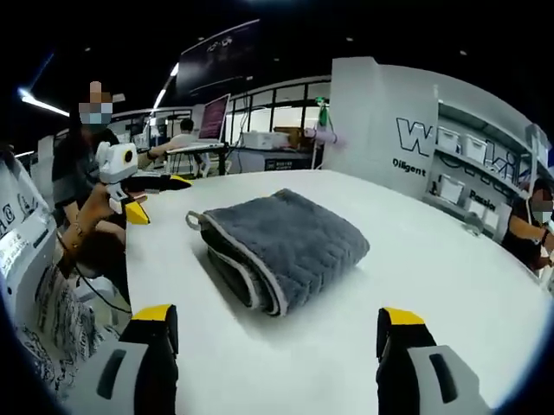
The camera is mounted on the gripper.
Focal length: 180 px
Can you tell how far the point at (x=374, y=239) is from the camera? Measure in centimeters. 35.4
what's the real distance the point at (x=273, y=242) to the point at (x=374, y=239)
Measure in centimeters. 26.7
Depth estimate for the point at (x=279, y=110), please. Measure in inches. 155.4
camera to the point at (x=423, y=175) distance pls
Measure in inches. 73.5
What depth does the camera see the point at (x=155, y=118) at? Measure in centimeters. 482.5
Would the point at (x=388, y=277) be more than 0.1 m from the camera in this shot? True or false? true
